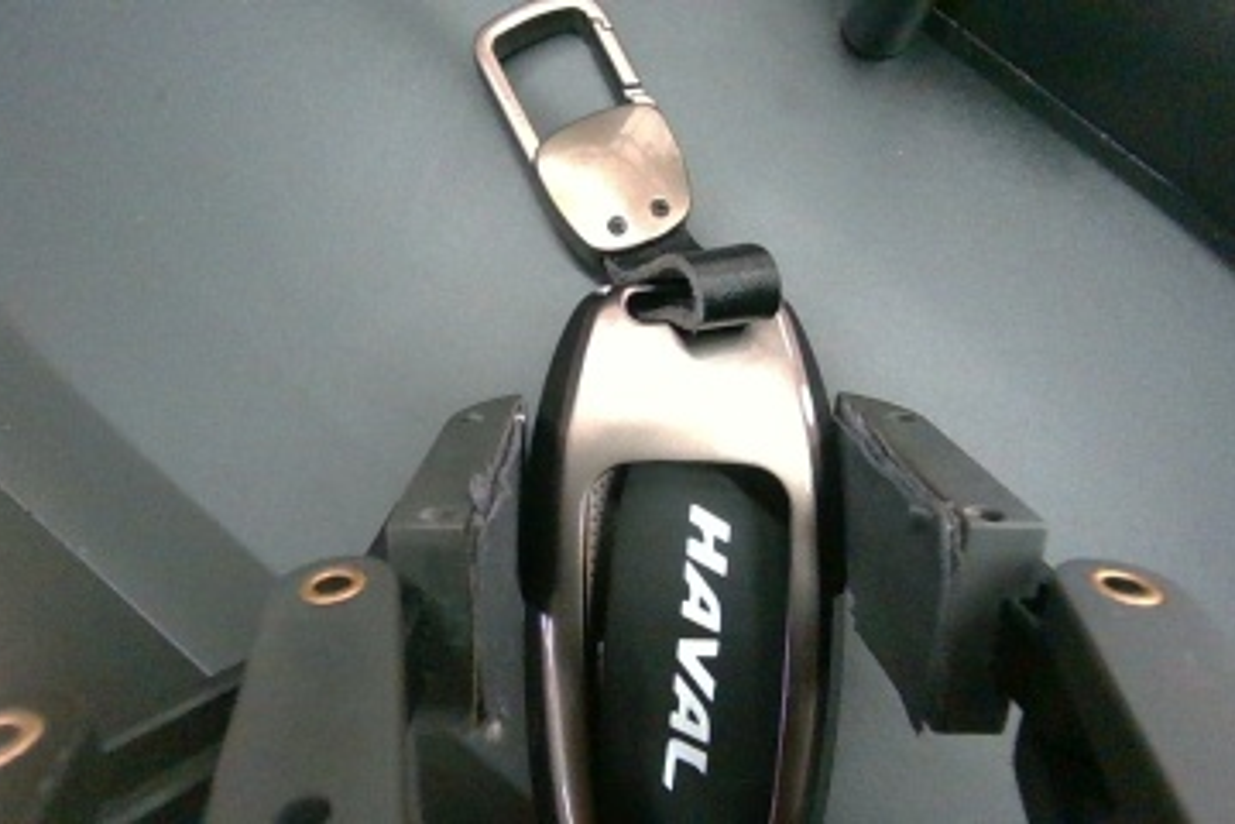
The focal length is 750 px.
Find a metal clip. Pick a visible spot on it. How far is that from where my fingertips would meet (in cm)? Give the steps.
Where the fingertips would meet: at (675, 455), depth ≈ 11.2 cm
Metal clip: at (608, 159), depth ≈ 11.5 cm
Forward = object depth - fingertip depth = 11.5 - 11.2 = 0.3 cm
Right of the fingertips ≈ -1.0 cm
Down from the fingertips ≈ -4.5 cm
Straight-line distance = sqrt(forward^2 + right^2 + down^2) = sqrt(0.3^2 + (-1.0)^2 + (-4.5)^2) = 4.6 cm
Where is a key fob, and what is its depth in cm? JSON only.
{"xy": [674, 530], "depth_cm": 8.5}
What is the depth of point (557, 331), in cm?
11.6
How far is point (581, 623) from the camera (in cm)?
8.5
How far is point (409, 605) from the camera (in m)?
0.069
